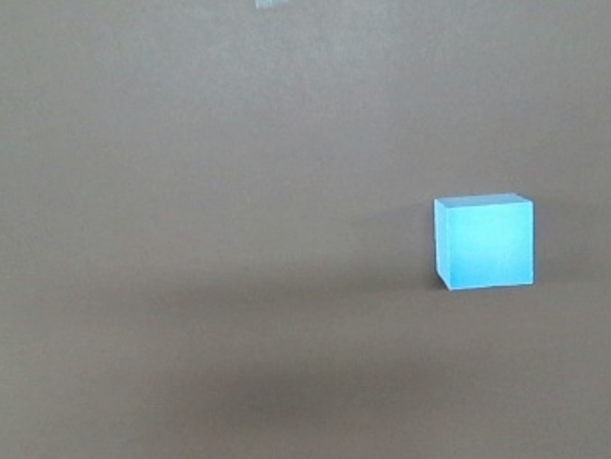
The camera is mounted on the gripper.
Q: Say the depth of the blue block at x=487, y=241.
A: 485 mm.
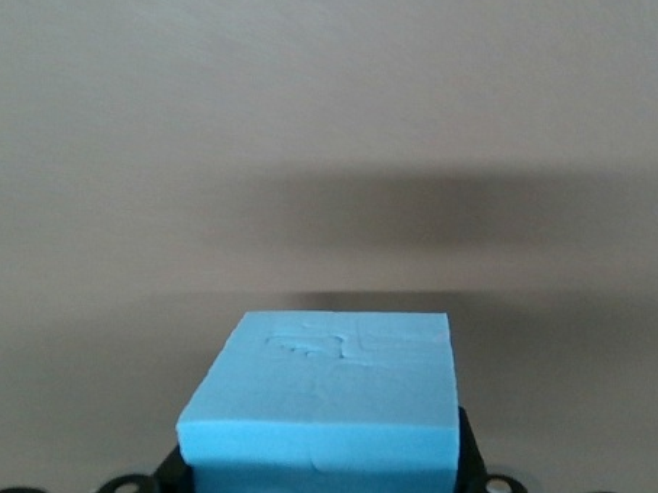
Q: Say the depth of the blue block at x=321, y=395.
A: 132 mm.
